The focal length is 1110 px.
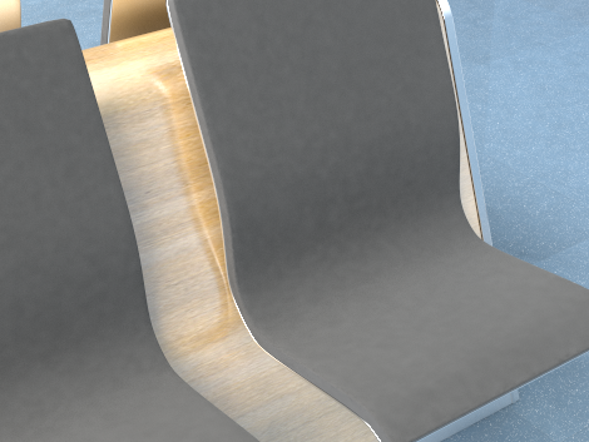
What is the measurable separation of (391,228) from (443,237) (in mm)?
110

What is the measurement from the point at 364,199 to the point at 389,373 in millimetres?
371

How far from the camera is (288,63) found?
5.92ft

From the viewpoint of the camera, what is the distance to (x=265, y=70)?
178cm

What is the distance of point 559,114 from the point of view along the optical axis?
340cm

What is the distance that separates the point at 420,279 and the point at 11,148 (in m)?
0.74

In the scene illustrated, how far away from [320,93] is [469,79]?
1896 mm

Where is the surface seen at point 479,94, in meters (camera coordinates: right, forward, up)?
(0.58, 3.54, 0.40)

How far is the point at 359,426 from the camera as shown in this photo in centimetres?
203

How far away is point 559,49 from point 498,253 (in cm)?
203

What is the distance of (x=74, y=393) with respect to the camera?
65.6 inches

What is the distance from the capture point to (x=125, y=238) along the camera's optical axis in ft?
5.49

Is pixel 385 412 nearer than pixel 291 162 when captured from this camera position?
Yes

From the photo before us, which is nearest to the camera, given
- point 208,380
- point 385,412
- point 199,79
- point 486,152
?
point 385,412

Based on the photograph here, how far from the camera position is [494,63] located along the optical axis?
3.75 metres

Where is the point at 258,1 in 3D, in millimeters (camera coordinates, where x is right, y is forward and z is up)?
(-55, 1772, 341)

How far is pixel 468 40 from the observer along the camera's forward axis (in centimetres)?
393

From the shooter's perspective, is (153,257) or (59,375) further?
(153,257)

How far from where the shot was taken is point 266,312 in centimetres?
184

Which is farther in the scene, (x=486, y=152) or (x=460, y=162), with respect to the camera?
(x=486, y=152)

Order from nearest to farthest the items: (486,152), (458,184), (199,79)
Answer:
1. (199,79)
2. (458,184)
3. (486,152)

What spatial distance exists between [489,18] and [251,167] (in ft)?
8.39

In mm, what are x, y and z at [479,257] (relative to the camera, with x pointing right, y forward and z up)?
(332, 1991, -66)
